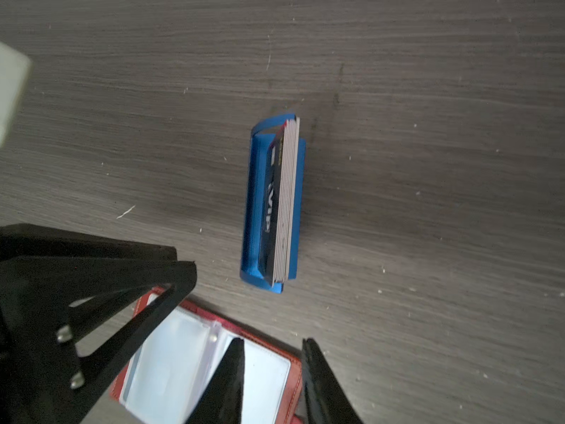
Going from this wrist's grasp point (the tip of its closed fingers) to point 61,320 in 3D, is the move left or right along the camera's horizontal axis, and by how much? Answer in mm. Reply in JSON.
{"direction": "left", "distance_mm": 78}

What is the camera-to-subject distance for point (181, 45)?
228mm

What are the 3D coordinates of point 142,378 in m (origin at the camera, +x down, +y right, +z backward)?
(0.139, -0.125, -0.207)

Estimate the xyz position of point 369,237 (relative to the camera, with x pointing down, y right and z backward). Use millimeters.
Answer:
(18, 65, -179)

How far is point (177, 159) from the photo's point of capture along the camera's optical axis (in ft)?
0.719

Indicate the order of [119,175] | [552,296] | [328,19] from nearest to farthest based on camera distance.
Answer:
1. [552,296]
2. [328,19]
3. [119,175]

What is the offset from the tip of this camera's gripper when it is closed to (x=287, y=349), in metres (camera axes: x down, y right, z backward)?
(0.050, 0.008, -0.092)

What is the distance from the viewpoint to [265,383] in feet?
0.605

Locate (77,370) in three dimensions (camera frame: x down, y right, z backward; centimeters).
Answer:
(5.9, -8.1, -9.0)

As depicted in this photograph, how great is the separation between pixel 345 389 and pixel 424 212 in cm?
13.4

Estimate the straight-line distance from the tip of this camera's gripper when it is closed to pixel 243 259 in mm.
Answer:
93

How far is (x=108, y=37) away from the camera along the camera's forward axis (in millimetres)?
248

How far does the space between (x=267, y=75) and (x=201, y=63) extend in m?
0.068

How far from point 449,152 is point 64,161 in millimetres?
361

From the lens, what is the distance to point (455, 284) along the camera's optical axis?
16.5 cm

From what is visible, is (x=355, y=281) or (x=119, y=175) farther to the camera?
(x=119, y=175)

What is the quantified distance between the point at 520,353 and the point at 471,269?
0.176ft

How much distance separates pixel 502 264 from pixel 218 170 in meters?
0.218

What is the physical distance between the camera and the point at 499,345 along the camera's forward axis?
157 mm

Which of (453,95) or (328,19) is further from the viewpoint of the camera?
(328,19)

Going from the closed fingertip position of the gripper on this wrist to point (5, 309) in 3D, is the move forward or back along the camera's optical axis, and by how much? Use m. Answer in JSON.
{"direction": "back", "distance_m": 0.021}

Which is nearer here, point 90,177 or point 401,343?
point 401,343

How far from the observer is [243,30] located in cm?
21.5

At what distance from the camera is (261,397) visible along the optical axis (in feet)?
0.605

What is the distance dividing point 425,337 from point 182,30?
1.057 ft

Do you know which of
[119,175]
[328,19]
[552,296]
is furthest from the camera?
[119,175]

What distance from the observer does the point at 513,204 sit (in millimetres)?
161
